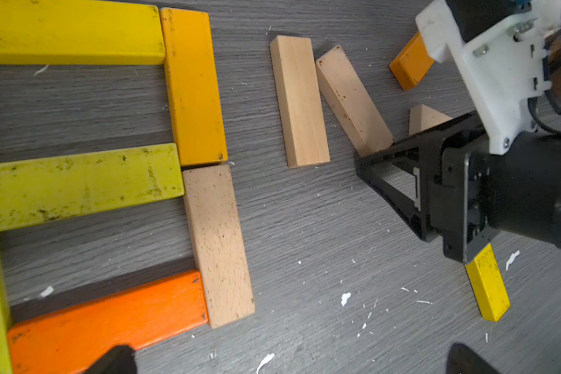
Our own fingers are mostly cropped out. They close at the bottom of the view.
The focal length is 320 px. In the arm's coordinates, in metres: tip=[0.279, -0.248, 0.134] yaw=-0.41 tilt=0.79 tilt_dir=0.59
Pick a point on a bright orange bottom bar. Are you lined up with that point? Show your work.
Bright orange bottom bar: at (107, 330)
Spot straight below the gripper: (195, 306)
Gap right in the image ~ -0.044 m
Gap up in the image ~ -0.007 m
Image right, in the arm's axes = (cos(yaw), sin(yaw)) = (cos(-0.41), sin(-0.41)) = (0.917, -0.399)
Image up, in the arm's axes = (-sin(yaw), cos(yaw)) = (0.399, 0.917)
Move = gap right * image right + gap up * image up = -0.044 * (0.917, -0.399) + (-0.007) * (0.399, 0.917) = (-0.043, 0.011) m
New position = tip + move = (0.279, -0.248) + (-0.043, 0.011) = (0.236, -0.237) m
Distance to move = sqrt((-0.043)**2 + 0.011**2) = 0.044 m
Lined up (within 0.02 m)? 0.044 >= 0.02, so no
